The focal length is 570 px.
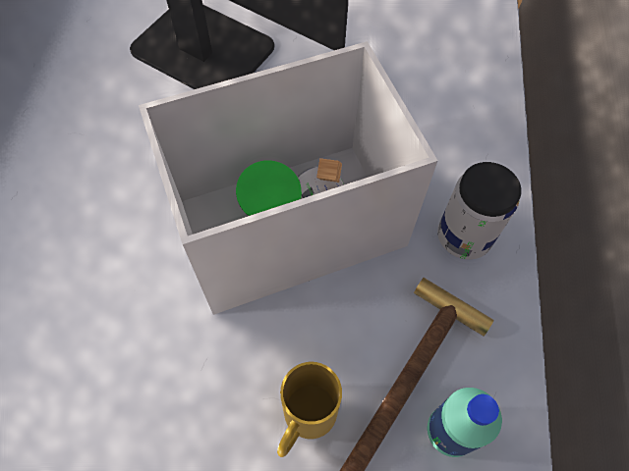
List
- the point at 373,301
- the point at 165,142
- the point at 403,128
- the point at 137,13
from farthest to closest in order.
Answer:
the point at 137,13 → the point at 373,301 → the point at 165,142 → the point at 403,128

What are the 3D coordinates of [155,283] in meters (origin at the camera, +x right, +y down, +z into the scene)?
(-0.227, 0.068, 0.810)

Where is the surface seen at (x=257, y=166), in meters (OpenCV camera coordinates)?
(-0.082, -0.099, 0.807)

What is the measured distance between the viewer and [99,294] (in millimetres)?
801

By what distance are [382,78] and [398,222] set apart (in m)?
0.187

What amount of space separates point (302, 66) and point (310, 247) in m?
0.230

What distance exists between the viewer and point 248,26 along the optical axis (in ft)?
3.391

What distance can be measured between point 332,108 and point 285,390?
398 millimetres

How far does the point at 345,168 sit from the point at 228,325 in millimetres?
310

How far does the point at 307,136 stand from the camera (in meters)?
0.848

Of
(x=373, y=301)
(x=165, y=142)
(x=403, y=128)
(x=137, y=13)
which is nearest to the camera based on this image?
(x=403, y=128)

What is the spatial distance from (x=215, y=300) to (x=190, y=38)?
47.7cm

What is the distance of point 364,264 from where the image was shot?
827 mm

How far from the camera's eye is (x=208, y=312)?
790 millimetres

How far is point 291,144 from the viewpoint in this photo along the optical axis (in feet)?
2.789

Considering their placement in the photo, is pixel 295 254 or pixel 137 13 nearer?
pixel 295 254

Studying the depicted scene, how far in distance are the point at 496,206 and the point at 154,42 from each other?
2.203 feet

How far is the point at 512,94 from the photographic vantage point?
0.980 meters

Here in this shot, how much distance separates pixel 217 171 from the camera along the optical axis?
83.8 cm

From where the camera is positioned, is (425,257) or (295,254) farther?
(425,257)

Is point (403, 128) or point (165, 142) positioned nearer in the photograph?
point (403, 128)

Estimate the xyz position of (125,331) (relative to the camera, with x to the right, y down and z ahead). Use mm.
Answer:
(-260, 131, 777)

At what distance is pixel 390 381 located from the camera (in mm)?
749
